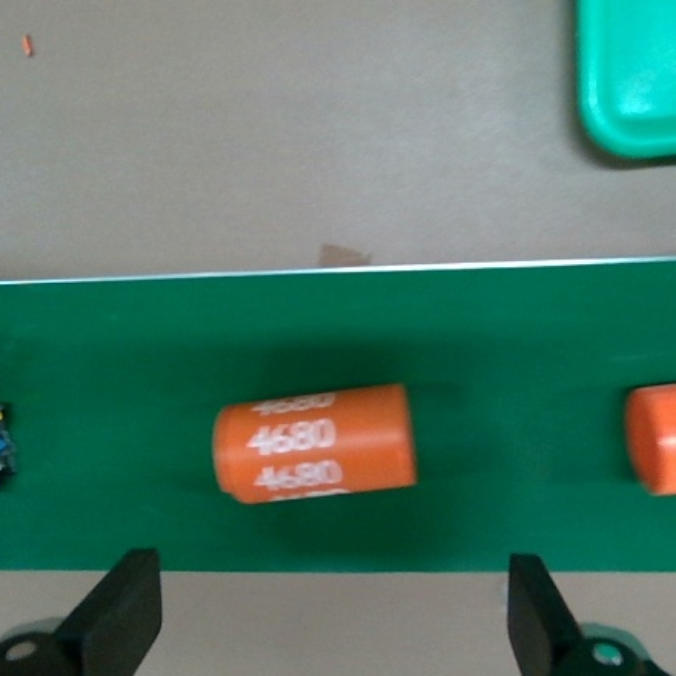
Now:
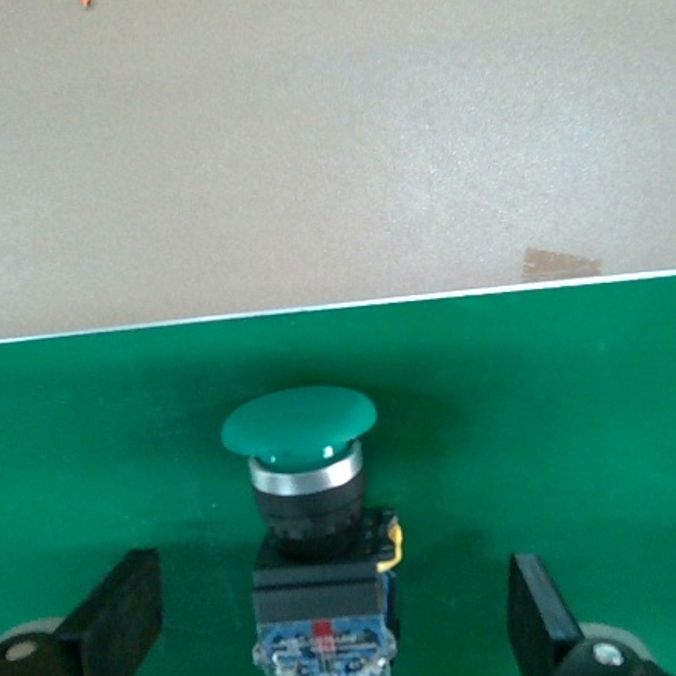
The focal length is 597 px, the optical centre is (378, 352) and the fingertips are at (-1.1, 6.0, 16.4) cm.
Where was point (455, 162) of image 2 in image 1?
[273, 180]
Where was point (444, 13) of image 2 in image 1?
[271, 78]
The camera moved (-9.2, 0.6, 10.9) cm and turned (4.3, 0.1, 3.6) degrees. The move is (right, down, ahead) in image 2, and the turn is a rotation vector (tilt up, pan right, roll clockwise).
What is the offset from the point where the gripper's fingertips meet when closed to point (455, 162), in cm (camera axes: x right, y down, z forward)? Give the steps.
In image 1: (273, 180)
Lens distortion: small
Without the rotation = (273, 180) rotated by (-4.3, -0.1, -3.6) degrees = (265, 234)
Shift in x = 265 - 455 = -190 px
Pixels from centre = 265 - 378 = -113 px
Depth = (focal length · move right - pixels from centre · move ahead) / shift = (597 · (-9.2) - (-113) · 10.9) / (-190) = (-5492.4 - (-1231.7)) / (-190) = -4260.7 / (-190) = 22.4 cm
Right of the camera = (x - centre x) · depth / focal length = (455 - 378) · 22.4 / 597 = 2.9 cm
Down from the camera = (y - centre y) · depth / focal length = (162 - 352) · 22.4 / 597 = -7.1 cm
Offset = (right, down, depth) - fingertips = (2.9, -7.1, 22.4) - (-1.1, 6.0, 16.4) = (4.0, -13.1, 6.0) cm
Between the fingers? no
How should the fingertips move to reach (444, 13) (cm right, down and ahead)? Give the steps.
In image 1: (271, 78)
Lens distortion: small
Without the rotation = (271, 78) rotated by (-4.3, -0.1, -3.6) degrees = (258, 137)
Shift in x = 258 - 444 = -186 px
Pixels from centre = 258 - 378 = -120 px
Depth = (focal length · move right - pixels from centre · move ahead) / shift = (597 · (-9.2) - (-120) · 10.9) / (-186) = (-5492.4 - (-1308)) / (-186) = -4184.4 / (-186) = 22.5 cm
Right of the camera ≈ 2.5 cm
Down from the camera ≈ -13.0 cm
Offset = (right, down, depth) - fingertips = (2.5, -13.0, 22.5) - (-1.1, 6.0, 16.4) = (3.6, -19.0, 6.1) cm
Between the fingers? no
